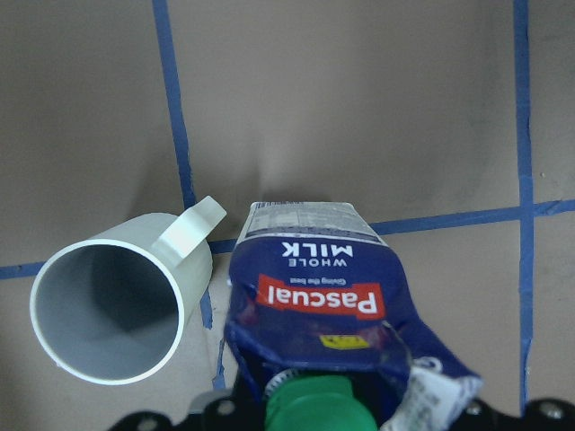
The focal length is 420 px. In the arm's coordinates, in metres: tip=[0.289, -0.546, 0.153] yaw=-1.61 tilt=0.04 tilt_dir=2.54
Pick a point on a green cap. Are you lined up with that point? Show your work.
Green cap: pixel (315, 400)
Spot straight below the gripper: (310, 266)
Offset right in the picture ≈ -0.004 m
Offset up in the picture ≈ 0.014 m, after correcting for the viewing angle (in raw pixels, the point is below the landing spot)
Picture right, in the arm's axes = (cos(yaw), sin(yaw)) = (cos(-1.61), sin(-1.61)) = (-0.039, -0.999)
Picture up, in the arm's axes = (-sin(yaw), cos(yaw)) = (0.999, -0.039)
Move = offset right × picture right + offset up × picture up = -0.004 × (-0.039, -0.999) + 0.014 × (0.999, -0.039) = (0.014, 0.003) m
Goal = tip + move = (0.289, -0.546) + (0.014, 0.003) = (0.303, -0.543) m
Distance to move = √(0.014² + 0.003²) = 0.014 m
Lined up (within 0.02 m)? 0.014 < 0.02, so yes
